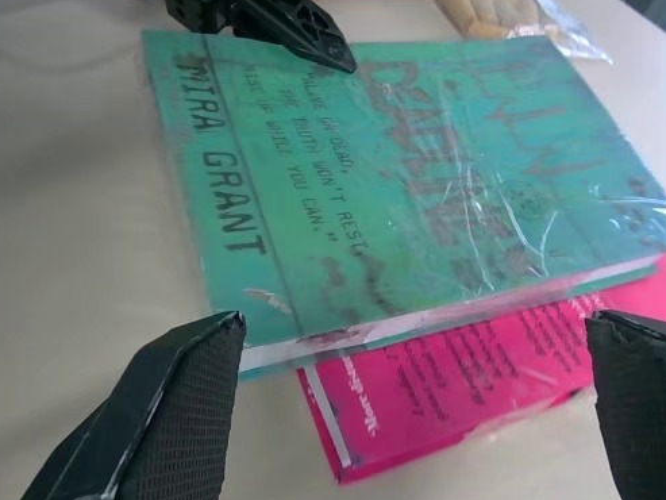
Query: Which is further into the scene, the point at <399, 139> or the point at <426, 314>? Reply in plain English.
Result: My answer is the point at <399, 139>.
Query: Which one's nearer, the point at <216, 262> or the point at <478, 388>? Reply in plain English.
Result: The point at <216, 262> is closer to the camera.
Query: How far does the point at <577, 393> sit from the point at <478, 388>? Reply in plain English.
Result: Roughly 2.5in.
